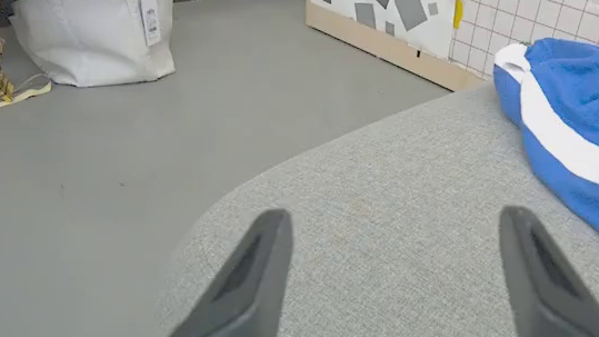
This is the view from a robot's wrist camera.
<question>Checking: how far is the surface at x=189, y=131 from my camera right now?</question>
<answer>1186 mm</answer>
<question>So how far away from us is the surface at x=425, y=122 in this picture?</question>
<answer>444 mm</answer>
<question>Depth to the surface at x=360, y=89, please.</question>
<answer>1343 mm</answer>
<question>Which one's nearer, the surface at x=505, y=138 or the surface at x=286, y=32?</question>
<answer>the surface at x=505, y=138</answer>
